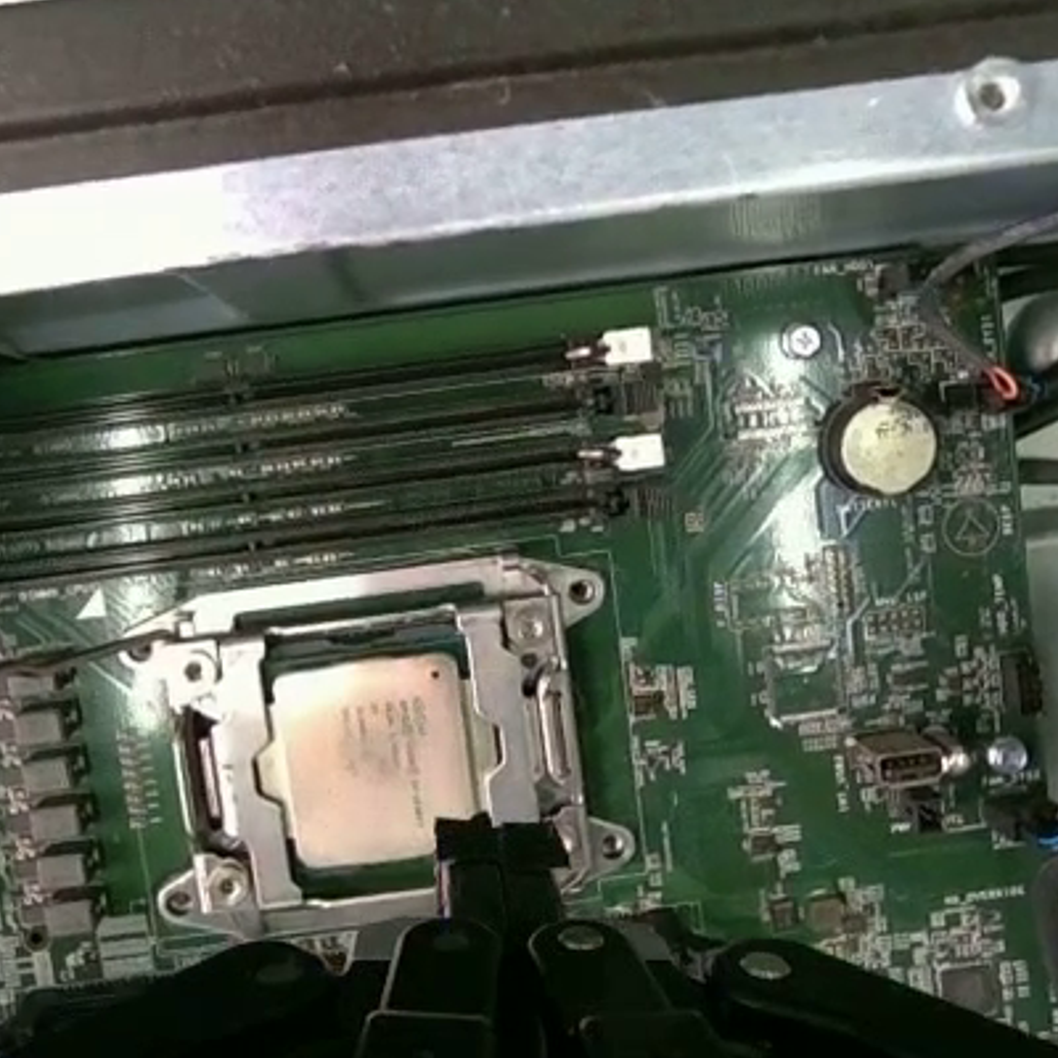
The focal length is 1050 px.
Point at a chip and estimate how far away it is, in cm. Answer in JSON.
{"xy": [371, 736], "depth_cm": 21.7}
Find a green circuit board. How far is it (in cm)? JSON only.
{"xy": [794, 617], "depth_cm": 22.5}
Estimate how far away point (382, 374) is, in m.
0.219
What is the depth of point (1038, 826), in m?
0.213
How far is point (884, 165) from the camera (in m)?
0.072
